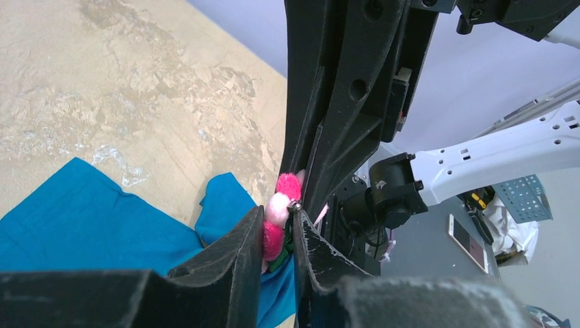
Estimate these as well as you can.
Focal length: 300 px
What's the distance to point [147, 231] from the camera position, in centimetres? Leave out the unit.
31
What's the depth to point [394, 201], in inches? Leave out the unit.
16
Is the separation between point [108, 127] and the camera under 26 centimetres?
no
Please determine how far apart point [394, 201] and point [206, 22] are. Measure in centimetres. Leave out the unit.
45
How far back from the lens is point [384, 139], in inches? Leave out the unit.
7
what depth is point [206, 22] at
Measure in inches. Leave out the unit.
21
